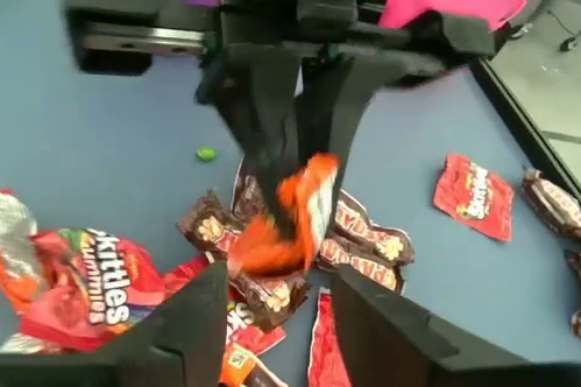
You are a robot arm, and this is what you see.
Prompt: What about the red candy wrapper at x=474, y=194, within 60 cm of the jaw tips?
Response: Yes.

Prompt: Estimate the straight-line distance from the gripper tips to the dark brown candy at x=554, y=204. No need to be exact.
Response: Roughly 37 cm.

